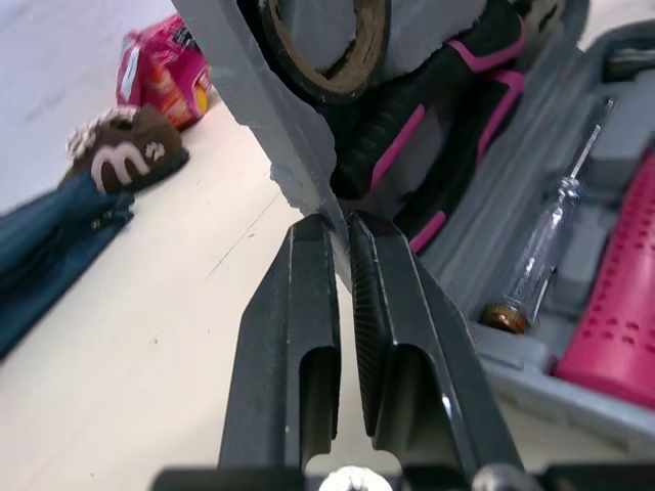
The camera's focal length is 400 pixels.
Note to self: check how much farther point (x=596, y=221) is from the camera than point (x=508, y=396). Report lengths in centimeters. Leave out the unit. -> 2.8
How much distance separates the camera from point (x=50, y=306)? Report lengths in centimeters. Leave out the unit. -> 34.2
how far point (x=92, y=118) from point (x=508, y=396)
Report lengths in centimeters. Leave out the unit. -> 58.5
Find the real distance, not the image one, between point (x=596, y=221) and point (x=538, y=80). Report lengths in centimeters. Leave out the unit. -> 6.6
Who's closer to the camera, point (x=92, y=118) or point (x=347, y=26)? -> point (x=347, y=26)
Please compare point (x=538, y=80) and point (x=452, y=276) and say which is nearer to the camera. -> point (x=452, y=276)
How much distance lies between point (x=347, y=26) and point (x=452, y=276), point to point? Report lengths in centimeters. Leave out the unit. -> 8.5
